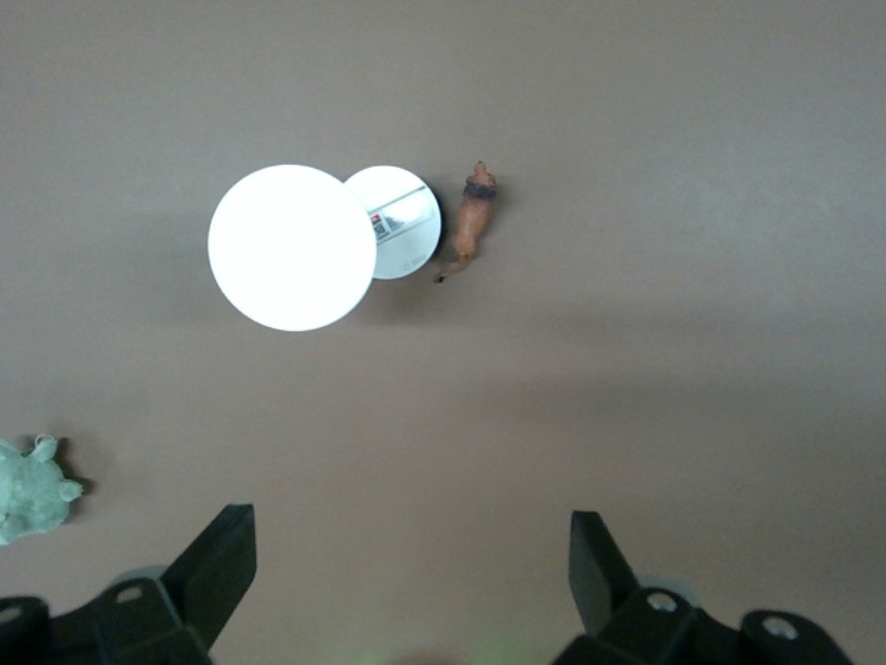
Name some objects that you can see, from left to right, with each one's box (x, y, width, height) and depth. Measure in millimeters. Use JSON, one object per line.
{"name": "green plush toy", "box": [0, 435, 83, 111], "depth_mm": 600}
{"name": "white round lamp", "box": [208, 165, 169, 166], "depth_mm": 380}
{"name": "brown animal figurine", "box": [435, 161, 62, 123], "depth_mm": 524}

